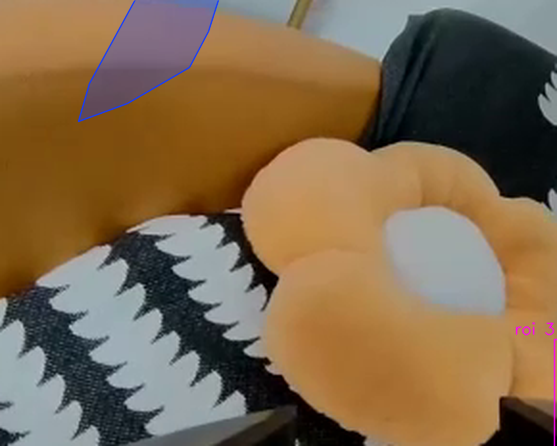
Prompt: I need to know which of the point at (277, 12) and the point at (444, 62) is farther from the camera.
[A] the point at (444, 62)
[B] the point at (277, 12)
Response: B

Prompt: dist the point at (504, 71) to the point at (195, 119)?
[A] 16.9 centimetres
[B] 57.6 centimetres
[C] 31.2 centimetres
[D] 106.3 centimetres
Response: C

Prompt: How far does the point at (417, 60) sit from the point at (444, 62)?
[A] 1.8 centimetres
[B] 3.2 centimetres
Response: B

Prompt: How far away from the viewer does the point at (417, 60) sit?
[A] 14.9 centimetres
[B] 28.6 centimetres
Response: B

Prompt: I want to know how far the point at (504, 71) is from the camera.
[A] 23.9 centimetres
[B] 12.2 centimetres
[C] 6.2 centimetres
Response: A

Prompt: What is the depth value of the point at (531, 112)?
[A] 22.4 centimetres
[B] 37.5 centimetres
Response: A

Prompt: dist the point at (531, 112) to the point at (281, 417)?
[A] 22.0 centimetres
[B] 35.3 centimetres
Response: B

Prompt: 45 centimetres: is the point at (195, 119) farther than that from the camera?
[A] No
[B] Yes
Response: A

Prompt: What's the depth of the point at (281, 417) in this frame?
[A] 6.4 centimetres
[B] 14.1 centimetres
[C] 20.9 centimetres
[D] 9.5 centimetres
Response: D

